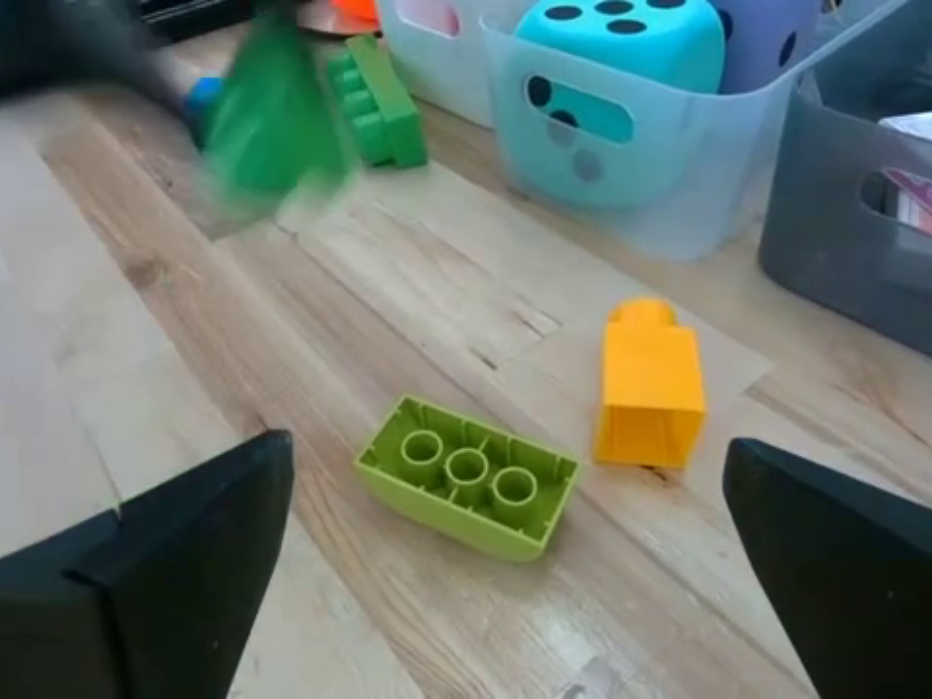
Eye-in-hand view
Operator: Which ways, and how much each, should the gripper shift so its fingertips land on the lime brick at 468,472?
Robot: Left: 0.6 cm / down: 5.0 cm / forward: 7.9 cm
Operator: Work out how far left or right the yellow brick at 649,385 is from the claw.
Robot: Right: 5.1 cm
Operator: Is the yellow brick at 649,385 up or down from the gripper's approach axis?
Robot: Down
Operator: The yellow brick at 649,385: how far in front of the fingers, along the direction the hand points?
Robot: 9.0 cm
